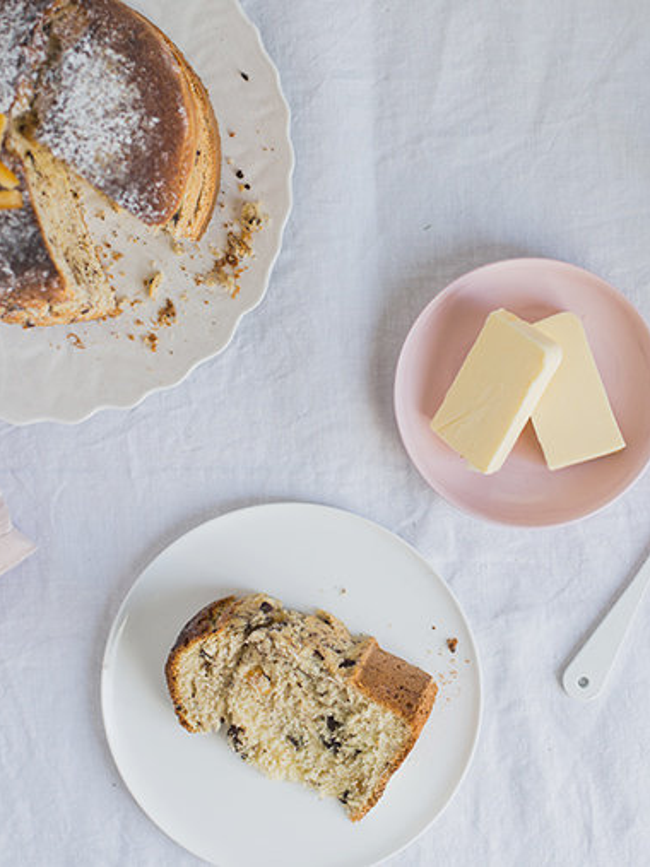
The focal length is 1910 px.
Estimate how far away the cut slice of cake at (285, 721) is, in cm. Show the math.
Edges: (180, 632), (408, 755)
Actual size ≈ 13.4 cm
Size in the image = √((408 - 180)² + (755 - 632)²) = 259 px
Depth = focal length · actual size / size in the image = 1910 · 13.4 / 259 = 98.8 cm
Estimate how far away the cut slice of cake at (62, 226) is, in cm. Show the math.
Edges: (17, 130), (33, 325)
Actual size ≈ 9.5 cm
Size in the image = √((33 - 17)² + (325 - 130)²) = 196 px
Depth = focal length · actual size / size in the image = 1910 · 9.5 / 196 = 92.6 cm
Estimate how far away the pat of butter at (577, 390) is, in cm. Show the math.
Edges: (540, 320), (590, 461)
Actual size ≈ 7.7 cm
Size in the image = √((590 - 540)² + (461 - 320)²) = 150 px
Depth = focal length · actual size / size in the image = 1910 · 7.7 / 150 = 98.0 cm
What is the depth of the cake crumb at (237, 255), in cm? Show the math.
Edges: (254, 201), (218, 286)
Actual size ≈ 4.6 cm
Size in the image = √((254 - 218)² + (286 - 201)²) = 92 px
Depth = focal length · actual size / size in the image = 1910 · 4.6 / 92 = 95.5 cm
